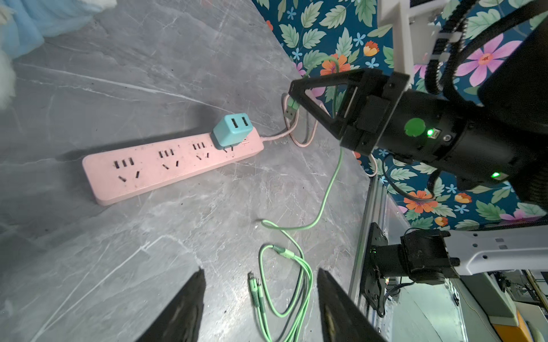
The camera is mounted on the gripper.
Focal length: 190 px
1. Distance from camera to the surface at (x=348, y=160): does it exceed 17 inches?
yes
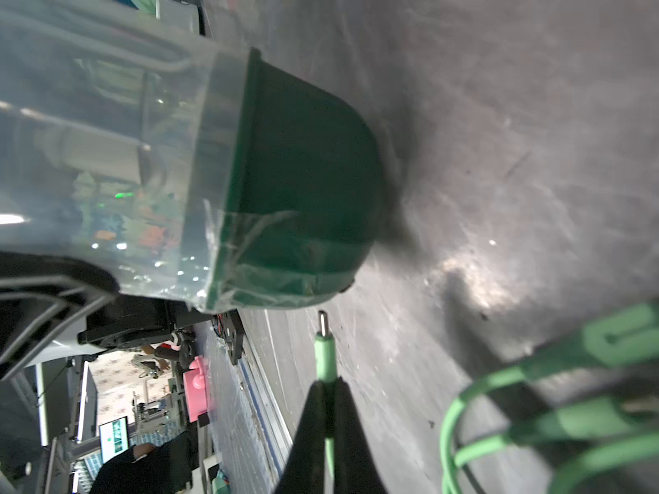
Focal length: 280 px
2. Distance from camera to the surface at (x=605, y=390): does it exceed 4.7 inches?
no
